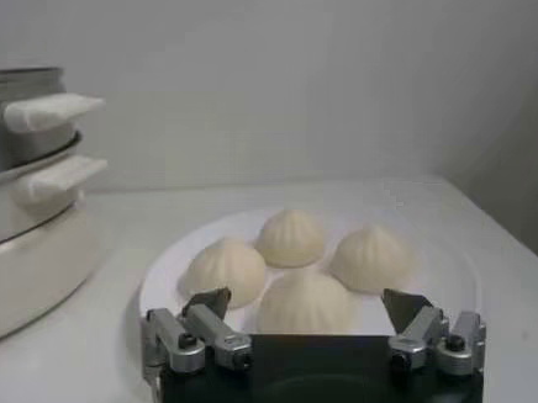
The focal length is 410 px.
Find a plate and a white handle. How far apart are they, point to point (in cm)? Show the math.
Plate: pixel (444, 279), depth: about 39.8 cm
White handle: pixel (41, 113), depth: about 32.1 cm
Gap across the image: about 38.2 cm
Depth gap = 39.8 - 32.1 = 7.7 cm
Distance = sqrt(gap across the image^2 + depth gap^2) = sqrt(38.2^2 + 7.7^2) = 39.0 cm
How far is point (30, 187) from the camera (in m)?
0.34
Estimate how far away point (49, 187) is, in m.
0.34
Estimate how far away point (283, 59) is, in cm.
66.0
